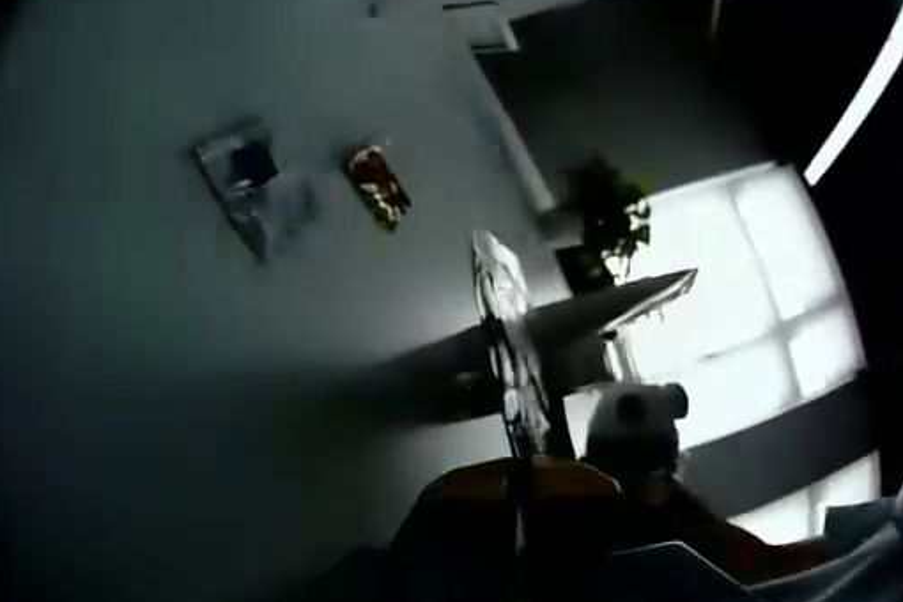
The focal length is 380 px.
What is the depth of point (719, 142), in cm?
231.3
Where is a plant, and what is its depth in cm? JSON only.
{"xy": [609, 206], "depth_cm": 106.6}
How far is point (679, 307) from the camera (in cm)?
230.5
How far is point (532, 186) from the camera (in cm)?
124.9
